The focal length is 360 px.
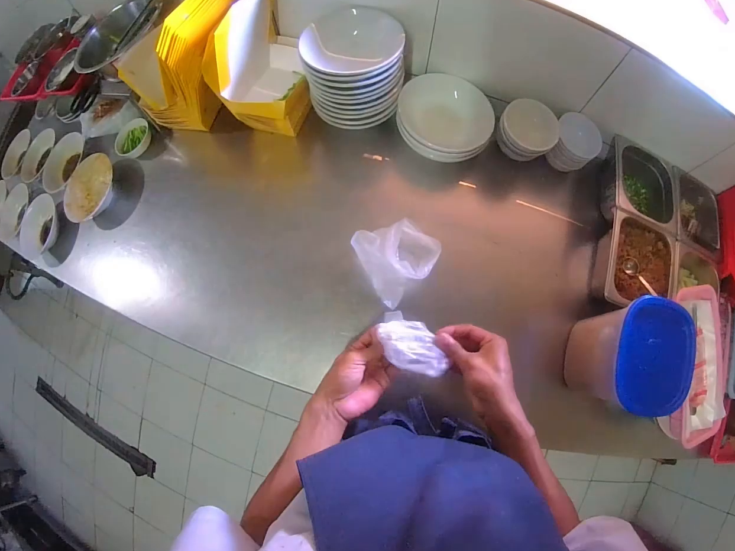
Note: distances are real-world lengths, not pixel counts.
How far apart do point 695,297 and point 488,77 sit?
0.544 m

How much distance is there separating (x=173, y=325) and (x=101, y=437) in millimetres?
1459

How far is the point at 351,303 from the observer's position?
1.921ft

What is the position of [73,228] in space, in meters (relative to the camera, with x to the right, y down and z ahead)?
(-0.689, -0.104, 0.633)

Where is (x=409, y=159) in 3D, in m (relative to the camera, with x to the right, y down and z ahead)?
(0.076, -0.219, 0.657)

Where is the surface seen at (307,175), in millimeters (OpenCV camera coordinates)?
(-111, -179, 633)

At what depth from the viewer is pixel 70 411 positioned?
137.0cm

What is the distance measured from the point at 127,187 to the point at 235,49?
0.390m

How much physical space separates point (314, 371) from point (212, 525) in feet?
1.024

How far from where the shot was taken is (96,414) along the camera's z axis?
136.2cm

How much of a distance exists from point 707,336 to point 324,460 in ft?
2.160

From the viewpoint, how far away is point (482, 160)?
67.8 cm

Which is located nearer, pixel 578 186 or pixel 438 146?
pixel 438 146

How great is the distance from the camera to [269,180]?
0.636m

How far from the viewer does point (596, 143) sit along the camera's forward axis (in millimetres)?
533

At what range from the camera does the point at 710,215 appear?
52.9 centimetres

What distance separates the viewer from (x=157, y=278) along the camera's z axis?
602 millimetres

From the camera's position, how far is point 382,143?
65.1 cm

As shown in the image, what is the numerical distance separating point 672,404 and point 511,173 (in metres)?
0.532
